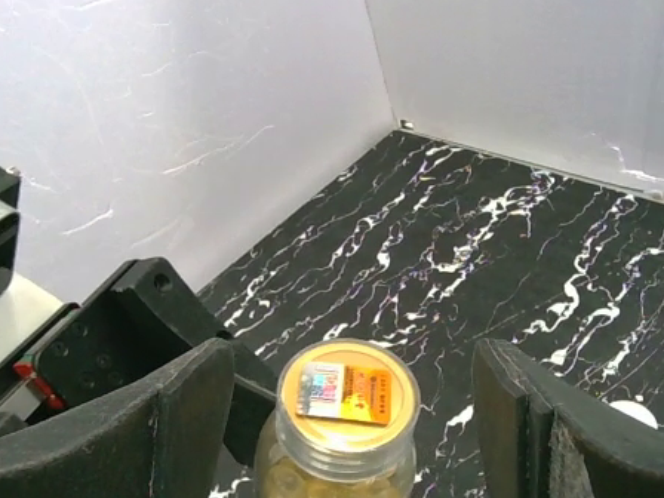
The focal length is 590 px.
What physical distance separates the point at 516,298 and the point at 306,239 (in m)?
0.29

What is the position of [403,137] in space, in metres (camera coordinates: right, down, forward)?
(0.110, -0.169, 0.891)

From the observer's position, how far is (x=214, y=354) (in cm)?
13.3

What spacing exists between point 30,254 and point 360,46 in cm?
51.2

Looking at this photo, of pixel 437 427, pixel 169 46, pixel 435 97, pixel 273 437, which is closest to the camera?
pixel 273 437

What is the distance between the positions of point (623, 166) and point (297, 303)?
0.43m

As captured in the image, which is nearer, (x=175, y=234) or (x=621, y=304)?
(x=621, y=304)

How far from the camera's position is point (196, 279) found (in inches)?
30.01

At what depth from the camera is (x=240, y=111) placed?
75.2 centimetres

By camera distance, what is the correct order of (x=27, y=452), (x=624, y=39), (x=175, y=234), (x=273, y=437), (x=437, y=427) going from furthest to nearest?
(x=175, y=234) > (x=624, y=39) > (x=437, y=427) > (x=273, y=437) > (x=27, y=452)

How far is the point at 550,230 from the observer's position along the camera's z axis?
65.9 cm

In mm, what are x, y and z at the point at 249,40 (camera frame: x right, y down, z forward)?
(-98, -250, 729)

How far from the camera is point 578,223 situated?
2.147 ft

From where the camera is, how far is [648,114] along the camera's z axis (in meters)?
0.63

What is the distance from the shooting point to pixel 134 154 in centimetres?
67.5

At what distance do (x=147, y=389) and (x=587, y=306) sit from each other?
545 mm

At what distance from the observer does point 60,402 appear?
0.20m

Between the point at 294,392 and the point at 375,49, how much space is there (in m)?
0.80

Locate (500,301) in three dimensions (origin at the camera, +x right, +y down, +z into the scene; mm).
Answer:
(178, 56, 601)

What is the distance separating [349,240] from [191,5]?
0.32 meters

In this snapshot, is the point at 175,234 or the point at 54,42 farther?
the point at 175,234

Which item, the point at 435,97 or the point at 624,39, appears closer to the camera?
the point at 624,39

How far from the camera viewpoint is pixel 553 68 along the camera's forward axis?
0.69m
